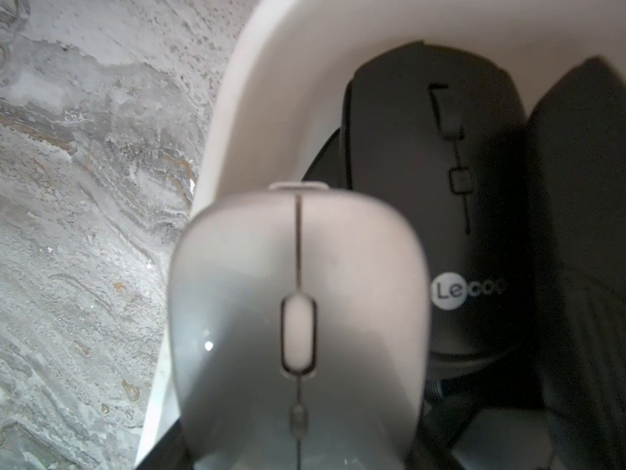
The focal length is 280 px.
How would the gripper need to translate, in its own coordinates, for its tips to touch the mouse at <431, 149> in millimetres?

Right 35 mm, then up 76 mm, then forward 18 mm

